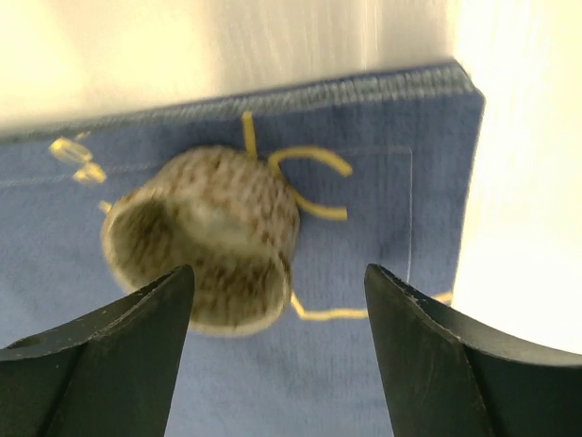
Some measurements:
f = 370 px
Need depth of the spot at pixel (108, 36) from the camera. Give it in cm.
The spot at pixel (108, 36) has a depth from the camera of 12.8 cm.

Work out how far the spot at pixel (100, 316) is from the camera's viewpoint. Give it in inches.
The spot at pixel (100, 316) has a depth from the camera of 3.6 in.

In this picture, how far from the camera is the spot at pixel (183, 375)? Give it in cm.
The spot at pixel (183, 375) appears at a camera distance of 25.0 cm.

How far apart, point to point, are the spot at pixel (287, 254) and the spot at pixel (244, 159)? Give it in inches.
The distance separating the spot at pixel (287, 254) and the spot at pixel (244, 159) is roughly 1.5 in.

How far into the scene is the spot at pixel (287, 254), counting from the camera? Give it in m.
The distance from the camera to the spot at pixel (287, 254) is 0.132 m.

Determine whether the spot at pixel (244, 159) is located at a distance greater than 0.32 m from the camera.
no

